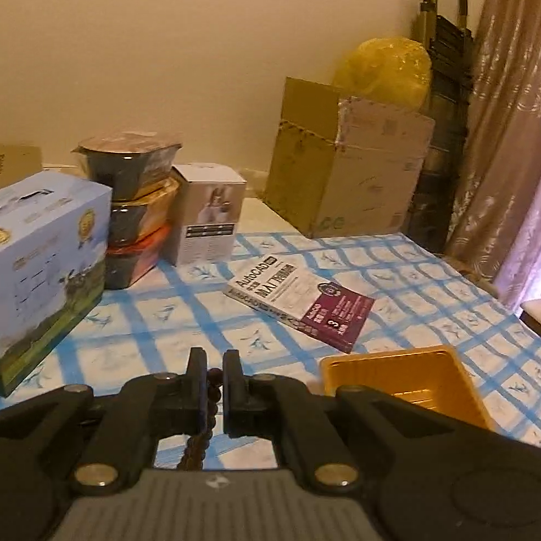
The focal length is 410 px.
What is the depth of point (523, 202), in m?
1.503
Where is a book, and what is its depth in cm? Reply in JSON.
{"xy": [299, 302], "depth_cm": 73.7}
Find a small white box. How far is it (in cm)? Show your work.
Position in the image: (208, 215)
Edges: (196, 263), (212, 163)
Span in pixels = √((212 − 196)² + (263 − 163)²) = 101 px
Physical span ≈ 20.6 cm
Depth = focal length × physical span / span in pixels = 410 × 20.6 / 101 = 83.6 cm
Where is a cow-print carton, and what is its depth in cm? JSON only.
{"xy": [19, 272], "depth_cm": 41.5}
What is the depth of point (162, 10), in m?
1.089
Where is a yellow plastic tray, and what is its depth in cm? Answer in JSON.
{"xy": [398, 382], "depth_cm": 54.3}
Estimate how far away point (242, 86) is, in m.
1.324
